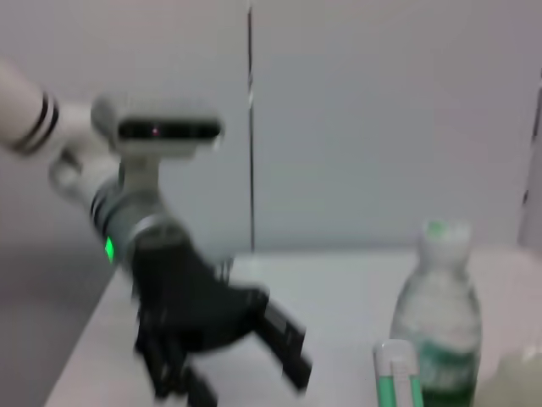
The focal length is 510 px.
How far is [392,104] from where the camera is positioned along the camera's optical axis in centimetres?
72.0

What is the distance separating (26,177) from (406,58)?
0.546 metres

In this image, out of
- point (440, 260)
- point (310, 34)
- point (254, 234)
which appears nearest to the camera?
point (440, 260)

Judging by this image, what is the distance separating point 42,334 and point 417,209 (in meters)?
0.601

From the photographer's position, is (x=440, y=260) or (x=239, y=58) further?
(x=239, y=58)

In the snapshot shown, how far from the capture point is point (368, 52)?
0.695 m

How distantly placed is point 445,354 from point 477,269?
0.418m

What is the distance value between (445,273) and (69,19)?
579 millimetres

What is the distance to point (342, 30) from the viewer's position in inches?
26.94

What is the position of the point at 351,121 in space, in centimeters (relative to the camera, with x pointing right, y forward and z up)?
(10.6, 72.7, 11.8)

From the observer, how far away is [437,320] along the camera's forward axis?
33.3 cm

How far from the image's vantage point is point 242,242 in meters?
0.783

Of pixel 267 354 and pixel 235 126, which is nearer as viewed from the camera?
pixel 267 354

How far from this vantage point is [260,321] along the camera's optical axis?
0.360 m

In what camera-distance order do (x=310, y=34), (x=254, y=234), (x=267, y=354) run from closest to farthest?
1. (x=267, y=354)
2. (x=310, y=34)
3. (x=254, y=234)

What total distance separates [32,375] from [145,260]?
56.2cm

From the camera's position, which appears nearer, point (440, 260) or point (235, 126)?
point (440, 260)

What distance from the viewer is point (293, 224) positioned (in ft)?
2.548

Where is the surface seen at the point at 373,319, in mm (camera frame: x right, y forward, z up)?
(110, 586, -130)

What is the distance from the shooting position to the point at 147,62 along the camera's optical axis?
0.691m

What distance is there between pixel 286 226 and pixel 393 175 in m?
0.175

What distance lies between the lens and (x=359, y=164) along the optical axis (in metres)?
0.749

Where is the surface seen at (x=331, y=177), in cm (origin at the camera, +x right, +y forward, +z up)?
(8.1, 75.5, 4.0)
